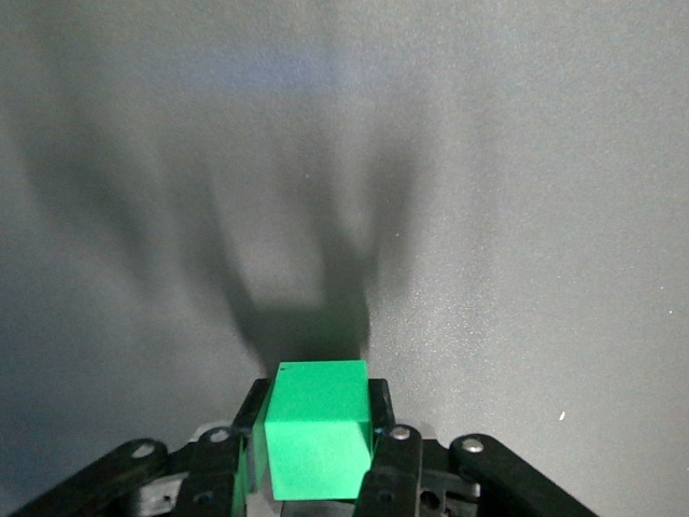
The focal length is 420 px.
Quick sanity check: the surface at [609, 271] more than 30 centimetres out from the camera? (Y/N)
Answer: N
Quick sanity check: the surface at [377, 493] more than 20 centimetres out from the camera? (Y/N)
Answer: N
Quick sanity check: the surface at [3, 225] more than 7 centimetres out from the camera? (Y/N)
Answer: Y
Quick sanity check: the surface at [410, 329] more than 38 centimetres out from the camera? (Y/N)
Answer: N
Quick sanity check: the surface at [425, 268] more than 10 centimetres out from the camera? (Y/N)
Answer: Y
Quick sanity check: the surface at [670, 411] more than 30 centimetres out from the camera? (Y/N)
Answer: N
